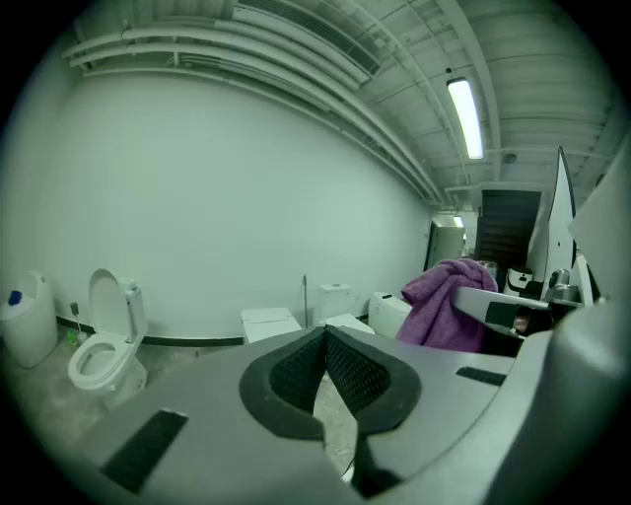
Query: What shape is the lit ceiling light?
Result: A long, narrow rectangle
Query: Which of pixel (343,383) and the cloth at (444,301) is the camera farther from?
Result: The cloth at (444,301)
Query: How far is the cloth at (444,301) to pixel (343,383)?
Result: 0.16 meters
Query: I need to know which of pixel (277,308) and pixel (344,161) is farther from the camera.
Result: Pixel (344,161)
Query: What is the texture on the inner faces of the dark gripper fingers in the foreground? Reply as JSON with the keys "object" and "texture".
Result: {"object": "gripper fingers", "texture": "fine grid of small bumps or dimples"}
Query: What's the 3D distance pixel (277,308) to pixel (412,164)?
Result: 2.84 meters
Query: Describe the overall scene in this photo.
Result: The view shows a room with a plain pale wall, a concrete-like floor, and exposed pipes and a bright light fixture along the ceiling. A white toilet with its lid up stands on the left near a white bin, and more white fixtures line the wall. A purple cloth is draped on the right, and the gripper fills the foreground.
